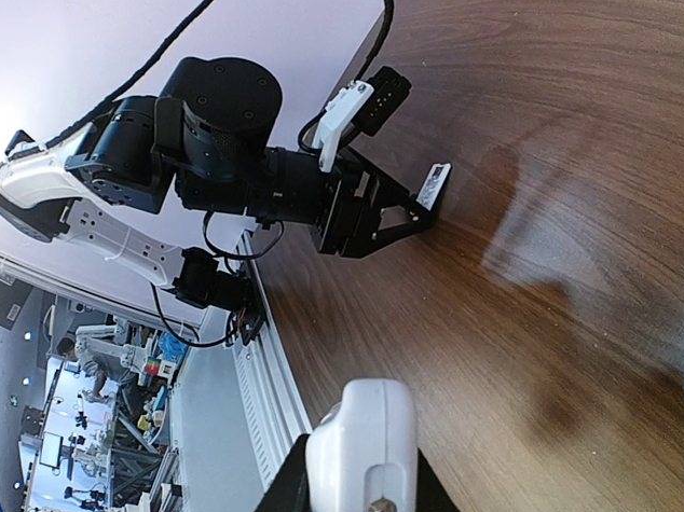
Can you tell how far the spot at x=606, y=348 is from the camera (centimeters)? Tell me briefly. The distance from the camera to the spot at x=606, y=348 is 16.0 cm.
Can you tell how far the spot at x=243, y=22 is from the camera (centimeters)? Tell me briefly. The distance from the camera to the spot at x=243, y=22 is 58.0 cm.
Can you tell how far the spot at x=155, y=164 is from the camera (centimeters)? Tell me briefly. The distance from the camera to the spot at x=155, y=164 is 22.2 cm.
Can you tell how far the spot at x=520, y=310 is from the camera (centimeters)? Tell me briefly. The distance from the camera to the spot at x=520, y=310 is 21.7 cm.
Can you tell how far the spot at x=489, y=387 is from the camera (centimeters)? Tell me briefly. The distance from the camera to the spot at x=489, y=387 is 21.6 cm.
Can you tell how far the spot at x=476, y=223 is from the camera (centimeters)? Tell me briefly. The distance from the camera to the spot at x=476, y=223 is 27.4 cm.
